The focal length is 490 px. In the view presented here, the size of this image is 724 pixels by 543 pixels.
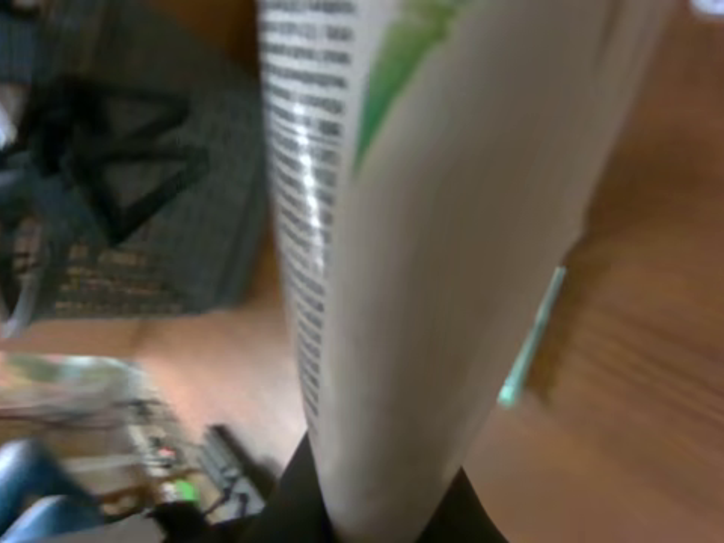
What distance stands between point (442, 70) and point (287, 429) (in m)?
0.61

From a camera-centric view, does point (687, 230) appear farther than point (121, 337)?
No

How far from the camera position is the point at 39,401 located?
2.40 metres

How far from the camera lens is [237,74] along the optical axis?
0.64 metres

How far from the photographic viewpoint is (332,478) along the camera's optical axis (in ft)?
0.24

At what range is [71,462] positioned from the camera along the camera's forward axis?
2.05 meters

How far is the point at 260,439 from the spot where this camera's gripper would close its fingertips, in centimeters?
61.0

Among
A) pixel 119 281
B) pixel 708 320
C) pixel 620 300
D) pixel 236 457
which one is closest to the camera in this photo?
pixel 708 320

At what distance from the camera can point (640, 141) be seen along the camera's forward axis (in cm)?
39.0

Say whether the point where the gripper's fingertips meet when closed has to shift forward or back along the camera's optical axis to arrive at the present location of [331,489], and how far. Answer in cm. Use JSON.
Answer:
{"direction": "back", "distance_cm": 2.2}

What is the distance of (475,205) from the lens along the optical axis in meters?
0.06

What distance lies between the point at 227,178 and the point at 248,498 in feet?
1.35

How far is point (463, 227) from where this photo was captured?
0.07m

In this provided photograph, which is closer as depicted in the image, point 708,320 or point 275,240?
point 708,320

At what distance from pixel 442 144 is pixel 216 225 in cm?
65.5

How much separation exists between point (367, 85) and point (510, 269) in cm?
3.2

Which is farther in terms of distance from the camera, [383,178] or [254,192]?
[254,192]

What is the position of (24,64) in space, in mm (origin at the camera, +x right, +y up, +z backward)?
(-191, 118, -276)

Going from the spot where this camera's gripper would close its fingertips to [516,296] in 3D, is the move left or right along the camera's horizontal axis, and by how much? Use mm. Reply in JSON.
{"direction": "right", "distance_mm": 22}

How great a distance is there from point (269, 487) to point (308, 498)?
2.009 ft

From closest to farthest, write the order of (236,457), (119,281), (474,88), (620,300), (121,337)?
1. (474,88)
2. (620,300)
3. (119,281)
4. (236,457)
5. (121,337)

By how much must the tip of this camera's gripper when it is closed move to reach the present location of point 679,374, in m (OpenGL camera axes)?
(0.225, -0.039, -0.249)

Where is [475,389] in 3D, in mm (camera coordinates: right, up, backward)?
(17, -18, -74)

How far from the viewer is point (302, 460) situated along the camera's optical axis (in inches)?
2.93

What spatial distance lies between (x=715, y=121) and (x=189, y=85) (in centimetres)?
54.1

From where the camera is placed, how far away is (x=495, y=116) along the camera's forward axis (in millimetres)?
61

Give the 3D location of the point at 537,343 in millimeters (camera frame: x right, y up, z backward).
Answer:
(151, -61, -419)
